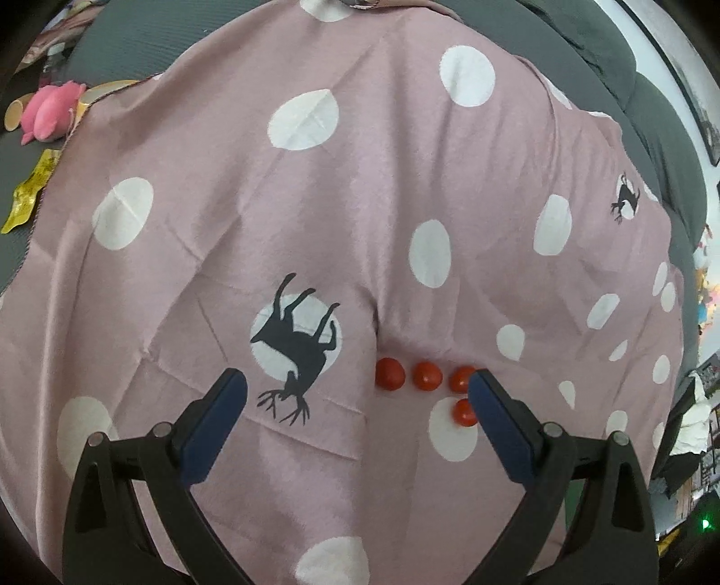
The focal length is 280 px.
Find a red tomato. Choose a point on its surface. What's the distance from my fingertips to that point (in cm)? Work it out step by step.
Where the fingertips would meet: at (360, 366), depth: about 13.1 cm
Red tomato: at (388, 370), depth: about 23.2 cm
Forward = object depth - fingertip depth = 23.2 - 13.1 = 10.1 cm
Right of the fingertips: about 2.4 cm
Down from the fingertips: about 3.0 cm
Straight-line distance = sqrt(forward^2 + right^2 + down^2) = sqrt(10.1^2 + 2.4^2 + 3.0^2) = 10.8 cm
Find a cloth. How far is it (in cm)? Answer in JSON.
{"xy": [448, 214], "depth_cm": 27.8}
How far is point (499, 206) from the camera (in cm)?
26.4
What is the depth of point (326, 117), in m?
0.207
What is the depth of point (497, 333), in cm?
34.8
